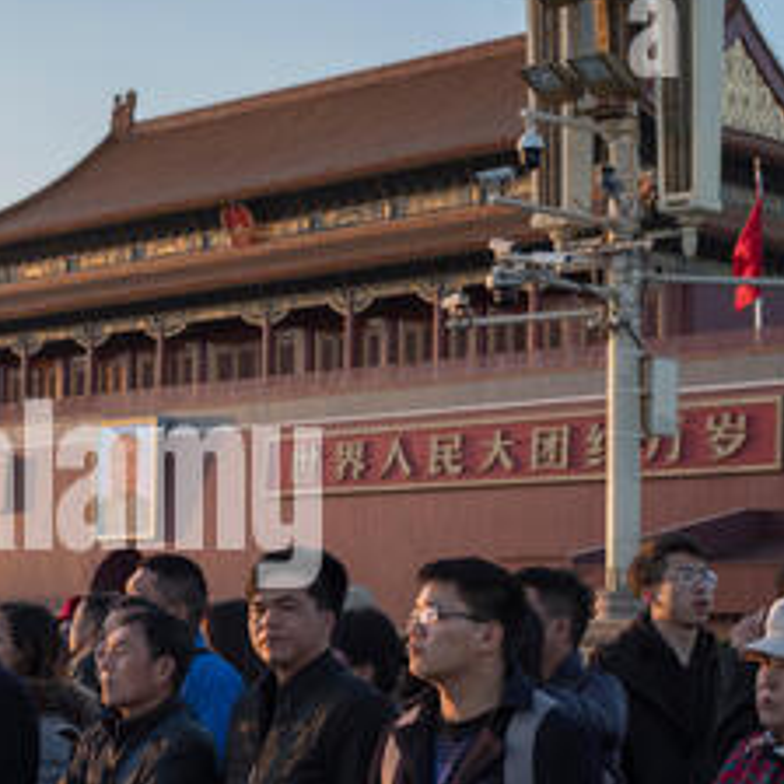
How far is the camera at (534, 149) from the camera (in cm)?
1391.4
